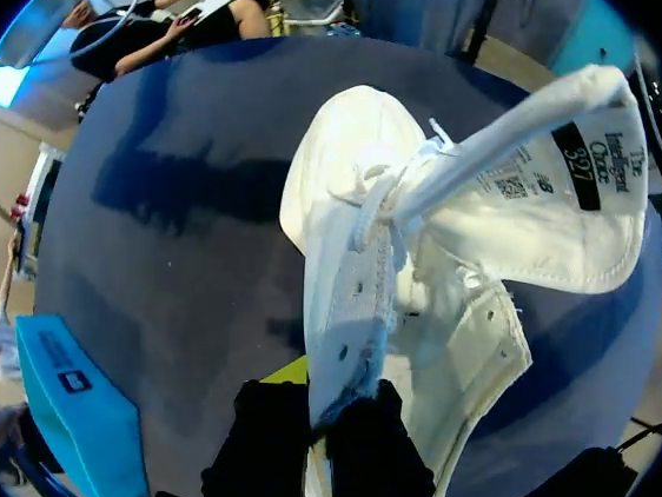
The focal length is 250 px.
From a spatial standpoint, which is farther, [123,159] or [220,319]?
[123,159]

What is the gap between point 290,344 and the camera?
0.747ft

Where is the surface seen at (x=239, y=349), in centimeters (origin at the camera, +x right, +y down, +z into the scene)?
(-9.5, 10.5, 23.4)

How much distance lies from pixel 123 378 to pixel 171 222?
0.878ft

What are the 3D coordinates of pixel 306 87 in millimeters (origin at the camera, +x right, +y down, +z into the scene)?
(-28, -208, 273)

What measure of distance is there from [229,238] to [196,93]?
0.887ft

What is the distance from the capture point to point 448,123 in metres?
0.243

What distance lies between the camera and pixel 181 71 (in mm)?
325

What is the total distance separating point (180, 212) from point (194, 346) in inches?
6.49

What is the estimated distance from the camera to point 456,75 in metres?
0.253

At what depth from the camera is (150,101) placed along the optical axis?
12.82 inches

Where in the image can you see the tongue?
[557,198]

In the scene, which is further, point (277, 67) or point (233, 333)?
point (277, 67)

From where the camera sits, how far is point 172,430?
0.739 ft

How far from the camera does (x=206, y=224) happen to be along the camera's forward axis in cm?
26.0

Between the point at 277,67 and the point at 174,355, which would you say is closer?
the point at 174,355

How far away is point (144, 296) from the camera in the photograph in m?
0.260

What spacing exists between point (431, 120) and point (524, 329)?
25.2cm
